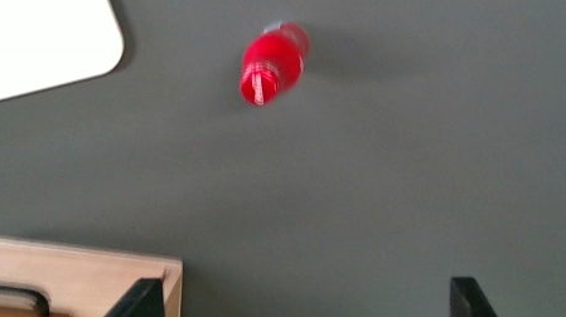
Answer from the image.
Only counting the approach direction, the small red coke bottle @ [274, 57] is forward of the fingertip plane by 21.7cm.
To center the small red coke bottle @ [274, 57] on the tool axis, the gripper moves 3.4cm left and 7.3cm up.
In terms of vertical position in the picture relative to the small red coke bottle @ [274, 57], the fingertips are further down.
